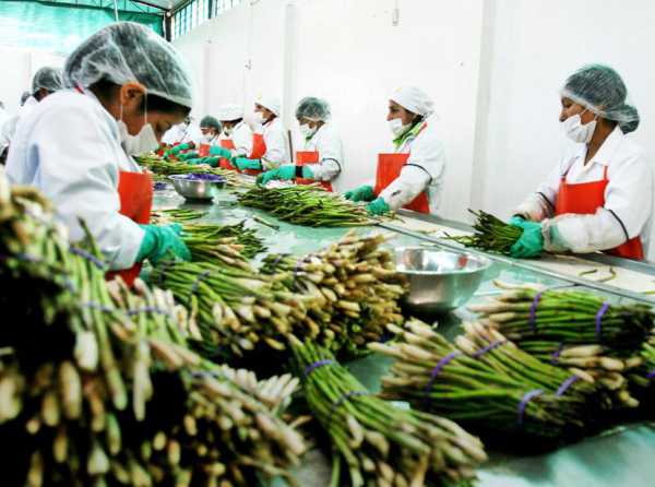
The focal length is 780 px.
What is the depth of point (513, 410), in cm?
133.6
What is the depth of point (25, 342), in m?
1.128
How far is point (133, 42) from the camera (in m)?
1.988
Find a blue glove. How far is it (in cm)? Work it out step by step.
Pixel: (163, 244)
Edges: (141, 244), (185, 244)
Apparent size = 185 − 141 = 44 px
Actual size ≈ 10.6 cm
Distance = focal length × actual size ÷ apparent size = 780 × 10.6 ÷ 44 = 187.9 cm
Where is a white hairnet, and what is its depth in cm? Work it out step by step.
Pixel: (130, 62)
Edges: (75, 50), (190, 78)
Apparent size = √((190 − 75)² + (78 − 50)²) = 118 px
Actual size ≈ 30.3 cm
Distance = focal length × actual size ÷ apparent size = 780 × 30.3 ÷ 118 = 200.3 cm
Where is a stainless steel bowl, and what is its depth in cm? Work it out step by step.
Pixel: (439, 277)
Edges: (399, 272), (483, 276)
Apparent size = √((483 − 399)² + (276 − 272)²) = 84 px
Actual size ≈ 19.4 cm
Distance = focal length × actual size ÷ apparent size = 780 × 19.4 ÷ 84 = 180.1 cm
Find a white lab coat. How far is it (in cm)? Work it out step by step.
Pixel: (79, 169)
Edges: (42, 102), (129, 265)
Apparent size = √((129 − 42)² + (265 − 102)²) = 185 px
Actual size ≈ 42.8 cm
Distance = focal length × actual size ÷ apparent size = 780 × 42.8 ÷ 185 = 180.5 cm
